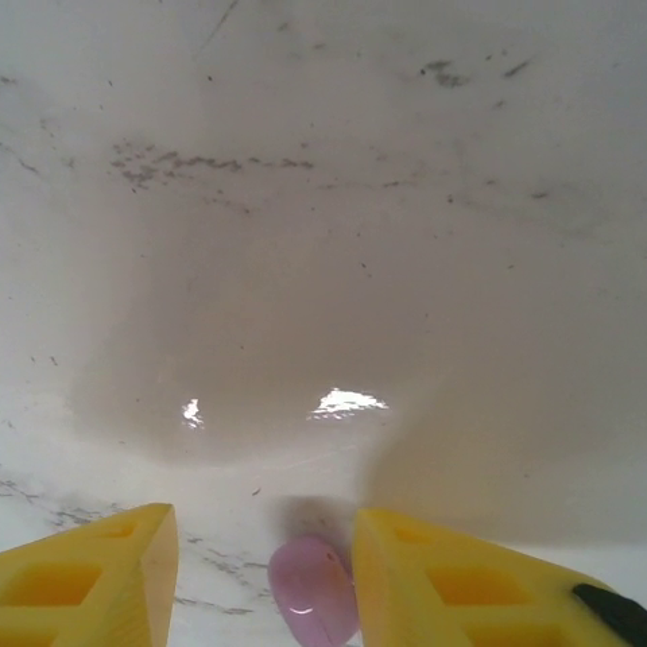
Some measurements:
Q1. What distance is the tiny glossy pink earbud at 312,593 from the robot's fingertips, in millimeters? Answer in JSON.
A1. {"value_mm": 15}

